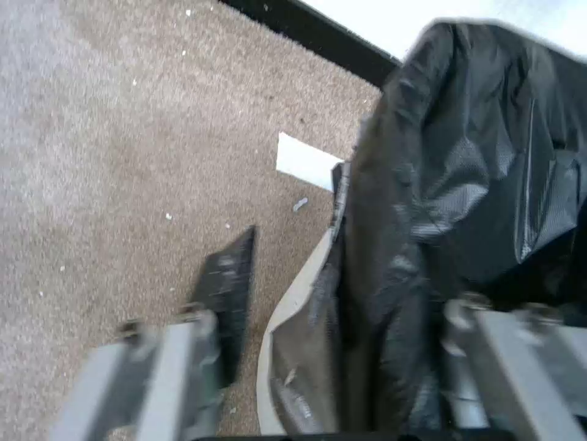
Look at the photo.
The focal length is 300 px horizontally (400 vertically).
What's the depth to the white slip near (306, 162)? about 44.5 centimetres
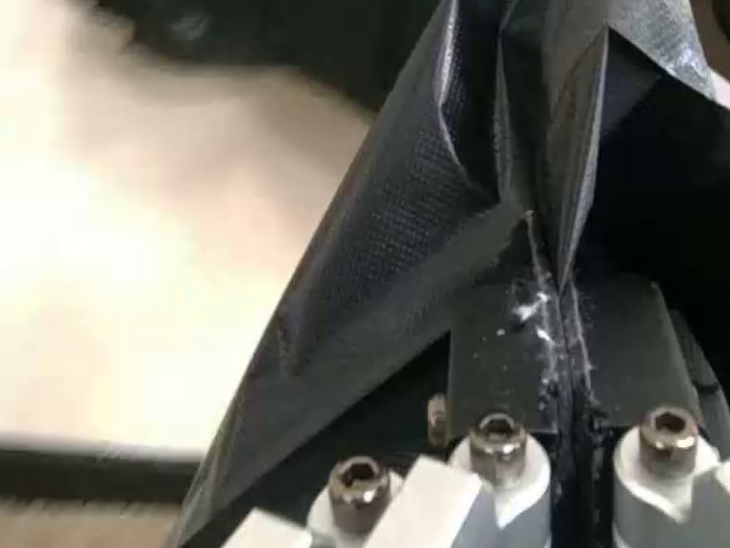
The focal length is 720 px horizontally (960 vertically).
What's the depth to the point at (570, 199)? about 12.3 centimetres
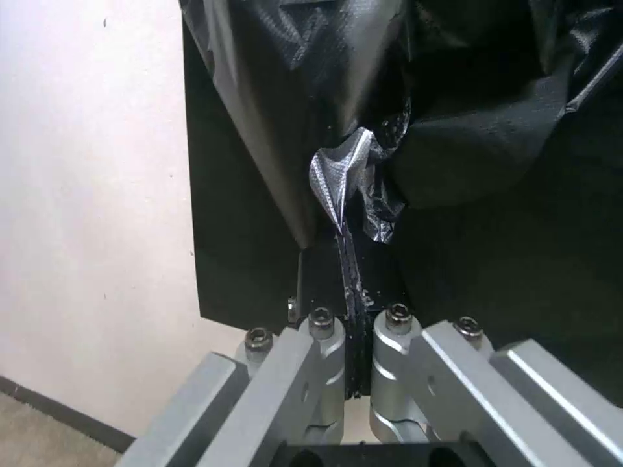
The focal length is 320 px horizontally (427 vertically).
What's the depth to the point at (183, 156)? about 38.5 centimetres
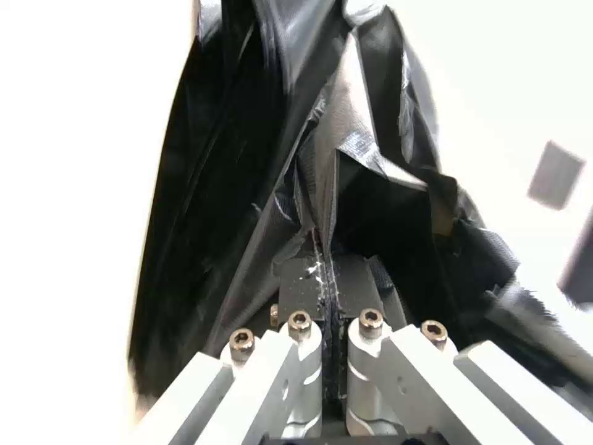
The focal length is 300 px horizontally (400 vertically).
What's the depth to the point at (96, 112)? about 27.9 centimetres
